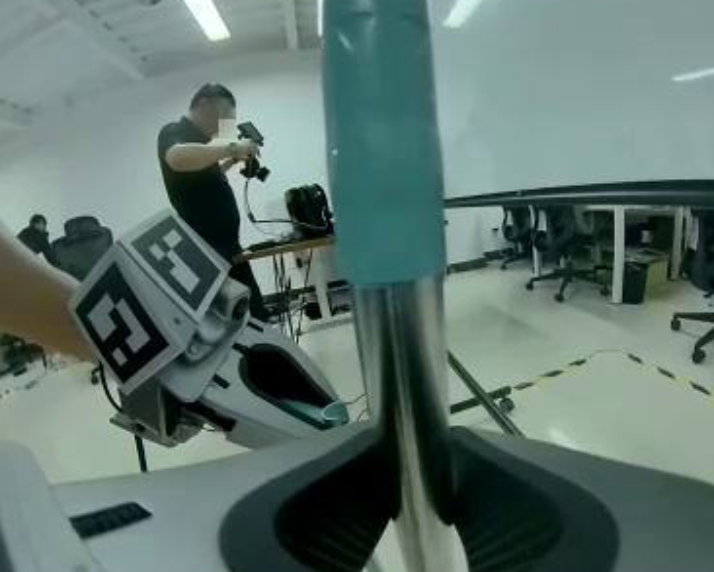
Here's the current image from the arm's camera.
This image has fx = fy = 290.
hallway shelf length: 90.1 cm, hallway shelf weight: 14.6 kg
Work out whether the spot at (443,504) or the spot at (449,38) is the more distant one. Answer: I'd go with the spot at (449,38).
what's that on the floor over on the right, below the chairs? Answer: black and yellow striped tape
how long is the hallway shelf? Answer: the hallway shelf is 90.1 cm long.
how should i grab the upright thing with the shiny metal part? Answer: grip it firmly around the shaft
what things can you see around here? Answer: people, office chairs, desks, a gripper with square markers, floor tape
